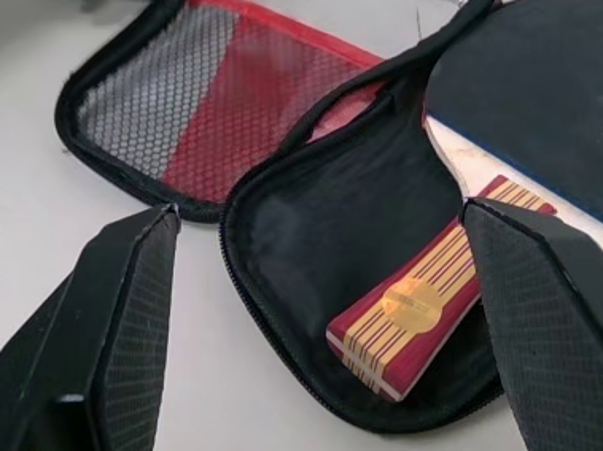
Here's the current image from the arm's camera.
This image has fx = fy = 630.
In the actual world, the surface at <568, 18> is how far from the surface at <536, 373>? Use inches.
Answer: 10.8
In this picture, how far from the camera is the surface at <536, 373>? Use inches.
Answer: 3.3
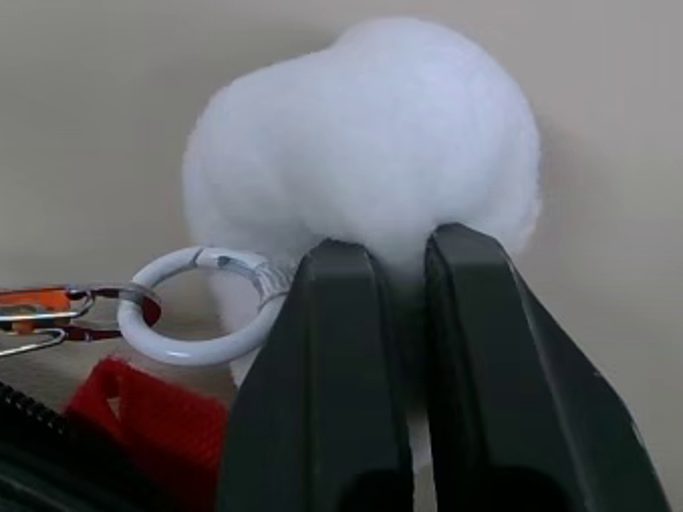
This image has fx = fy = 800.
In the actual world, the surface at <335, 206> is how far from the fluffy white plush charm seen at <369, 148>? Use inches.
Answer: 0.3
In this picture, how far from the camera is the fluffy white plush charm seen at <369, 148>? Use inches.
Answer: 3.5
